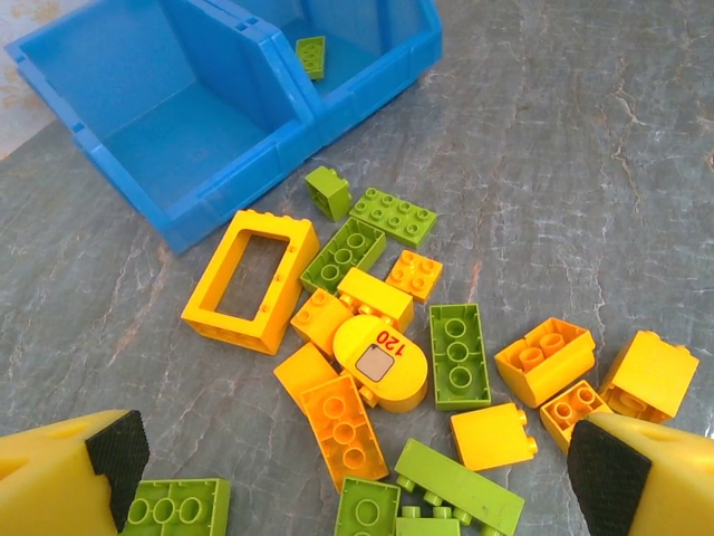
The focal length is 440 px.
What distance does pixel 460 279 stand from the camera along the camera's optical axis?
32.0 cm

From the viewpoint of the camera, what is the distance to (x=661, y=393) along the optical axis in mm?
231

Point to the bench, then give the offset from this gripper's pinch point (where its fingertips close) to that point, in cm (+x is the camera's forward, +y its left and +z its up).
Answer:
(579, 169), offset (26.2, -18.5, 11.6)

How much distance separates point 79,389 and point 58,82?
0.977 feet

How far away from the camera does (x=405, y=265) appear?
32.2 cm

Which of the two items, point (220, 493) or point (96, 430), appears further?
point (220, 493)

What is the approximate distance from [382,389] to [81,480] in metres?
0.196

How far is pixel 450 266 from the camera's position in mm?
328

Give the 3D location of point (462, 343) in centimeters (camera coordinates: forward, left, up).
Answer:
(27.3, -6.9, -4.6)

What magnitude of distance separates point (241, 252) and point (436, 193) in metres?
0.168

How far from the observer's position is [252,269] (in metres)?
0.354

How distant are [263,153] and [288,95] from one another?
0.049 metres

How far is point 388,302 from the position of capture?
284 mm

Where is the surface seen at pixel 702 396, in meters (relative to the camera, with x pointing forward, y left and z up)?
(0.256, -0.206, -0.075)

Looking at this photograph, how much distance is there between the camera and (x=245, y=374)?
307mm

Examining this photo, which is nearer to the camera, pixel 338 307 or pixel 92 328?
pixel 338 307

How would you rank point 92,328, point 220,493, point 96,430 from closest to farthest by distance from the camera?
point 96,430
point 220,493
point 92,328

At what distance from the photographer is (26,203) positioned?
1.445ft
